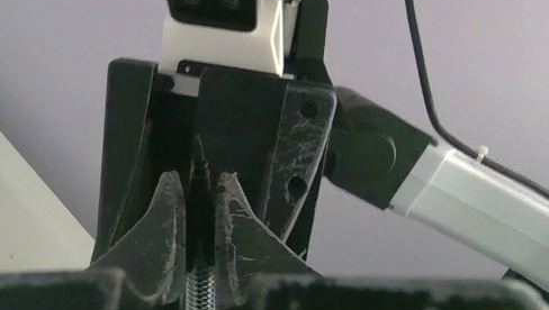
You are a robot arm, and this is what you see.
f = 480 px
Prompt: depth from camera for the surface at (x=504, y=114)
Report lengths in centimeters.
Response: 70.2 cm

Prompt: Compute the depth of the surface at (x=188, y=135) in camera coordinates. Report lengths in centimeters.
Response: 22.8 cm

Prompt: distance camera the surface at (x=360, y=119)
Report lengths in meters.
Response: 0.302 m

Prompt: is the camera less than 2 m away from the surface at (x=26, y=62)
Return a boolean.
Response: true

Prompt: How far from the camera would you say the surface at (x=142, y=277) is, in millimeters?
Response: 74 mm

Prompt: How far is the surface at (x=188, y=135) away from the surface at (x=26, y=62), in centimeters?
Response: 58.6 cm

